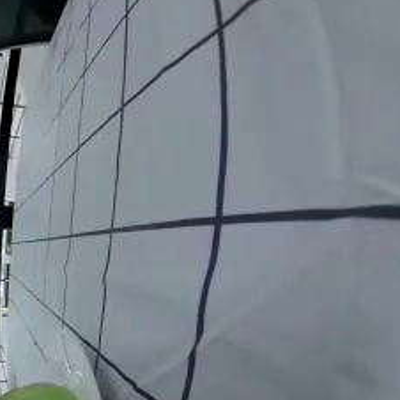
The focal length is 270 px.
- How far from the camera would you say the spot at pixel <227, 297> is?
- 7.8cm
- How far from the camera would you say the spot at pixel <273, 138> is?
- 7.9cm
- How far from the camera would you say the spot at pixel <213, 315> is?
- 7.9cm
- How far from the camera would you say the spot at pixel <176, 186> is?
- 10.5cm
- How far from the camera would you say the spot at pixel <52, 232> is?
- 22.3cm
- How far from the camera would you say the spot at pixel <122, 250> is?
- 12.3cm
